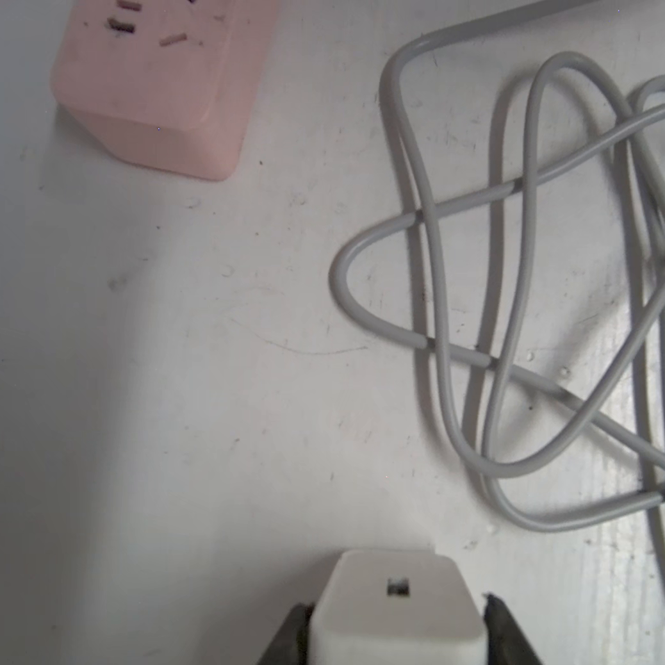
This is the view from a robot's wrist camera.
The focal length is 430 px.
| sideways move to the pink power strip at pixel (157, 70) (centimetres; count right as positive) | -6 |
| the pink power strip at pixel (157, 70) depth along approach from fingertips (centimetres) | 7 |
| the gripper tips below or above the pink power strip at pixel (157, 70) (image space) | below |
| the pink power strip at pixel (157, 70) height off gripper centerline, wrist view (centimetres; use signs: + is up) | 10 |
